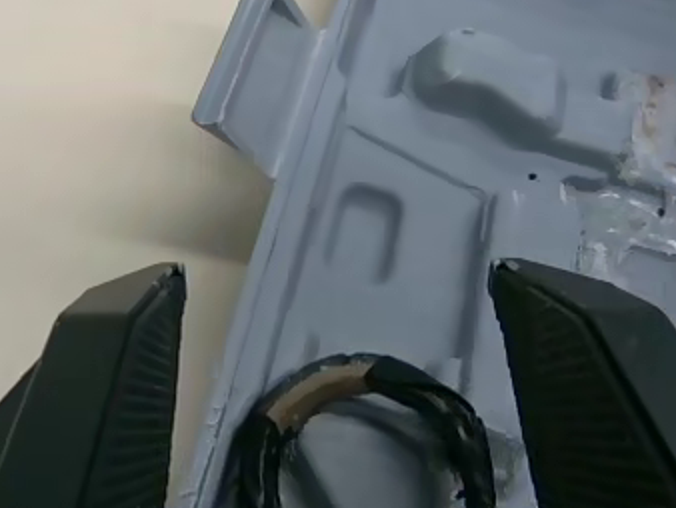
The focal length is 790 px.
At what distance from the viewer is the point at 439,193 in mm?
171

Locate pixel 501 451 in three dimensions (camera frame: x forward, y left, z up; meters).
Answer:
(0.146, -0.029, -0.036)

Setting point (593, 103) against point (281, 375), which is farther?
point (593, 103)

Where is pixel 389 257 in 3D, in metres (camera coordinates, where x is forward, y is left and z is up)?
(0.162, -0.010, -0.001)

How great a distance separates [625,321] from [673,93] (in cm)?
13.6

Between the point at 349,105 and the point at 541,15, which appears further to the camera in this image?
the point at 541,15

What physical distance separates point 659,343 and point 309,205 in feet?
0.295

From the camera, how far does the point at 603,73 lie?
0.651 feet

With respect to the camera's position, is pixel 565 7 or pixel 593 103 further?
pixel 565 7

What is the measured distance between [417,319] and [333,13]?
7.2 centimetres

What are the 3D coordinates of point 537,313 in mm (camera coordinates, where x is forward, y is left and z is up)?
(93, -23, -7)

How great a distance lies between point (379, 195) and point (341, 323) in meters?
0.031

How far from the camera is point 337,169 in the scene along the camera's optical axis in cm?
16.7

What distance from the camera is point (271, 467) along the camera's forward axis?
0.137 m

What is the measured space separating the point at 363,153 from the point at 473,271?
35mm

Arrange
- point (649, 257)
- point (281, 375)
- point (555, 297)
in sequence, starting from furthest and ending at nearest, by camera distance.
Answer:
point (649, 257), point (281, 375), point (555, 297)

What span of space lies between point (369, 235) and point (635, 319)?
0.284 ft

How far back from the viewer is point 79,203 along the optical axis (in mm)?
169

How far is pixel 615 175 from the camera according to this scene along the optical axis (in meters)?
0.181

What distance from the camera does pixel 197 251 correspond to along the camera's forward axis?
0.167 m

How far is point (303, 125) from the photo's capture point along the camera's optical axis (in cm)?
16.2

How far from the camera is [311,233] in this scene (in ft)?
0.518

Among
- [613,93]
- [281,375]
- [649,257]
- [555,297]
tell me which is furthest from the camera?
[613,93]
